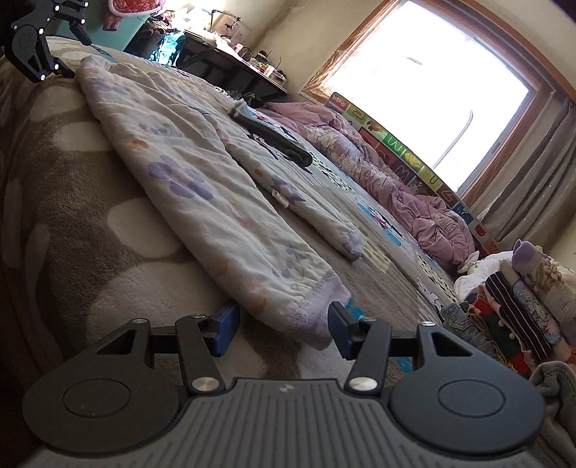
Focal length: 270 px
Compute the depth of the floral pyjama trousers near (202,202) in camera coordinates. About 0.17 meters.
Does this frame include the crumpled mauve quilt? Yes.
